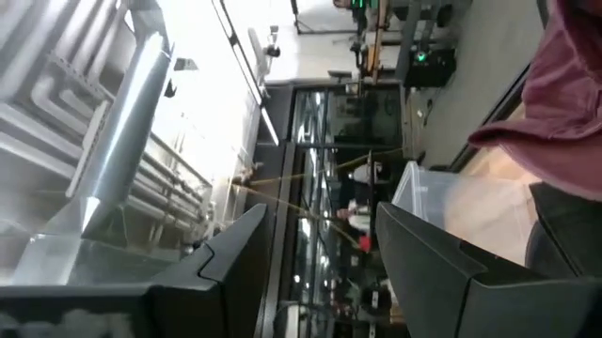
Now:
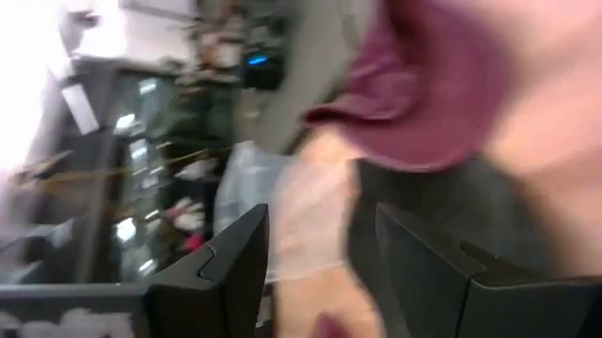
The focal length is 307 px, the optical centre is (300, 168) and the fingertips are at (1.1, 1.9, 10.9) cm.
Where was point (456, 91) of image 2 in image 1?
out of view
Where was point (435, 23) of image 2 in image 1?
out of view
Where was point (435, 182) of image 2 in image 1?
out of view
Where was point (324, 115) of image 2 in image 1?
[499, 136]
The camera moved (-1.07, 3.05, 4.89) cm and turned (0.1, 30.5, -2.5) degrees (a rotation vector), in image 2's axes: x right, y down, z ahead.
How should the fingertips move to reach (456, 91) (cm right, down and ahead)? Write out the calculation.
In image 1: out of view, so can't triangulate
Depth by eye ≈ 26.6 cm
Right of the camera = (x − centre x) × depth / focal length = (456 − 300) × 26.6 / 307 = 13.5 cm
Down from the camera = (y − centre y) × depth / focal length = (91 − 168) × 26.6 / 307 = -6.7 cm
Offset = (right, down, depth) − fingertips = (13.5, -6.7, 26.6) − (1.1, 1.9, 10.9) = (12.4, -8.6, 15.7) cm
Between the fingers? no
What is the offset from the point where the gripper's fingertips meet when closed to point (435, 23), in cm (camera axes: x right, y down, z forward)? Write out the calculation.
In image 1: out of view, so can't triangulate
Depth by eye ≈ 28.8 cm
Right of the camera ≈ 12.7 cm
Down from the camera ≈ -13.8 cm
Offset = (right, down, depth) − fingertips = (12.7, -13.8, 28.8) − (1.1, 1.9, 10.9) = (11.6, -15.7, 17.9) cm
Between the fingers? no
